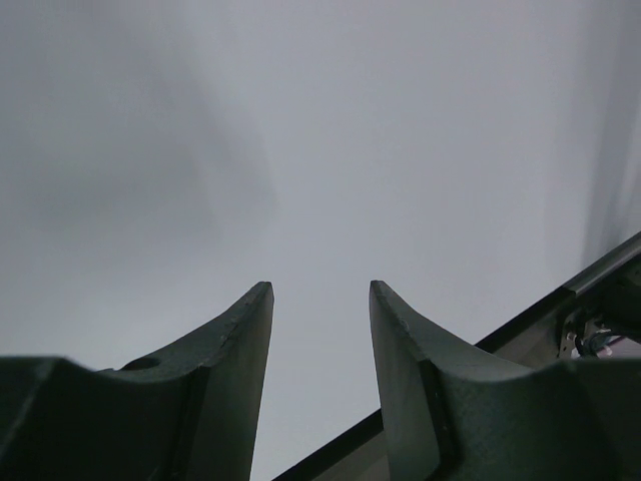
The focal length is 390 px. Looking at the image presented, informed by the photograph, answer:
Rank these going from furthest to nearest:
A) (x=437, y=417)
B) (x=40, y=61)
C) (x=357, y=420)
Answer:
(x=357, y=420) > (x=40, y=61) > (x=437, y=417)

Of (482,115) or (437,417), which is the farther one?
(482,115)

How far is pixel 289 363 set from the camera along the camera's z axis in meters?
0.27

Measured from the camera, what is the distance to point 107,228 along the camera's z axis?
180 mm

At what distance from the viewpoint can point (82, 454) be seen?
0.04 m

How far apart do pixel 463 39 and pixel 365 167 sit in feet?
0.34

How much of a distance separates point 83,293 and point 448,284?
25.8 cm

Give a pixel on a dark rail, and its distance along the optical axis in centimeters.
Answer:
(561, 301), 44.2 centimeters

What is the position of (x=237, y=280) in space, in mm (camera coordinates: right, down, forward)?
(-49, 21, 224)

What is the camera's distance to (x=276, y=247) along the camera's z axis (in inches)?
8.99

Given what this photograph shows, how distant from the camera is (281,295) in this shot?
0.796 feet

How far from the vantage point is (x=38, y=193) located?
0.16 metres

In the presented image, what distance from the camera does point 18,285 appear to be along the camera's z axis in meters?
0.17

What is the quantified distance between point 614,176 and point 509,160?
0.18m

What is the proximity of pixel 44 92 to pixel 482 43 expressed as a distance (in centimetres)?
24.7

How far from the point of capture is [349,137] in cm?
22.7

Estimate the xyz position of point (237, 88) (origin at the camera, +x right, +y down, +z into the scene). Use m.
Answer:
(-0.041, -0.074, 0.187)

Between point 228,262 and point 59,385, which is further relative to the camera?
point 228,262
